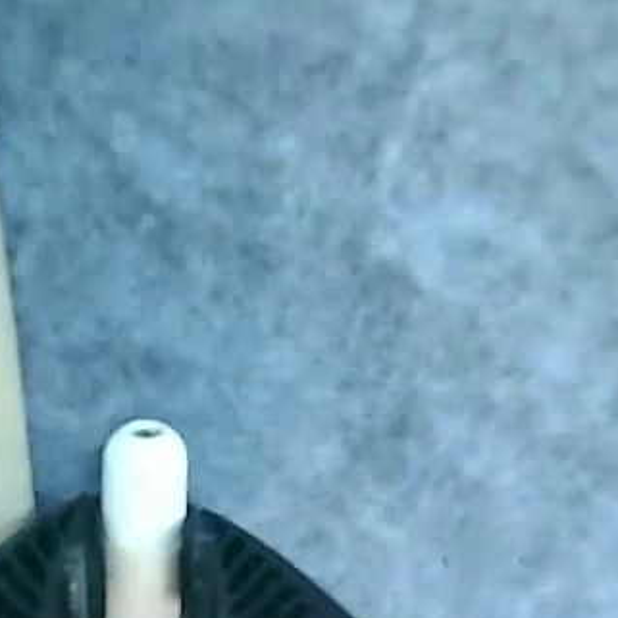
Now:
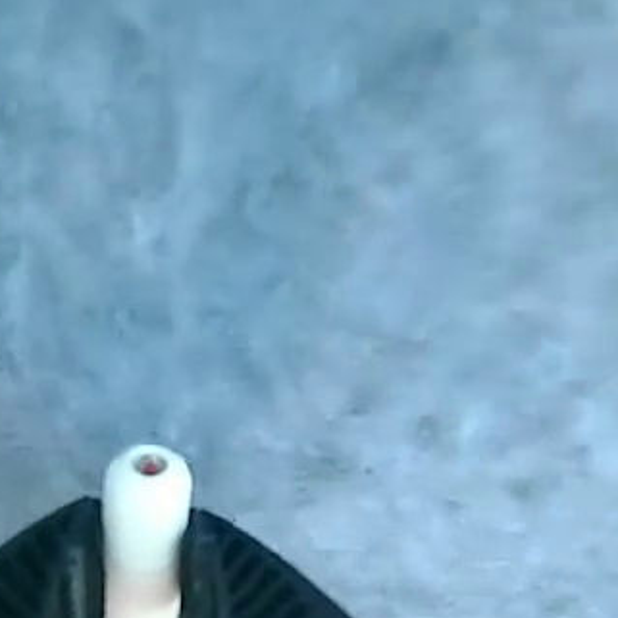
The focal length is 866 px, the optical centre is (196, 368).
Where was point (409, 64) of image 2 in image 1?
[365, 443]
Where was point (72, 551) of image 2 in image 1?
on the gripper
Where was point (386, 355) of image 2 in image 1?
out of view
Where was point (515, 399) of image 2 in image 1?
out of view
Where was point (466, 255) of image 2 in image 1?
[466, 564]
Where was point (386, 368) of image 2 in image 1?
out of view
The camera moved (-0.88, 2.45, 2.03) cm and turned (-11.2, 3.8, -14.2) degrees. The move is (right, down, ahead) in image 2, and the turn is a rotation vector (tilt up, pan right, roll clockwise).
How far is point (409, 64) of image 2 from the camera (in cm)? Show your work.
Match in image 1: (365, 443)
Lens distortion: small
Corrected for the turn = (365, 443) rotated by (11.2, -3.8, 14.2) degrees = (304, 307)
Shift in y = 307 - 64 = 243 px
Pixels from centre = 307 - 368 = -61 px
Depth = (focal length * move down - pixels from centre * move ahead) / shift = (866 * 2.45 - (-61) * 2.03) / 243 = (2121.7 - (-123.83)) / 243 = 2245.53 / 243 = 9.2 cm
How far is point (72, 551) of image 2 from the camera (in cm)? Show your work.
Match in image 1: it moves with the camera, so can't triangulate
Depth ~ 11.6 cm
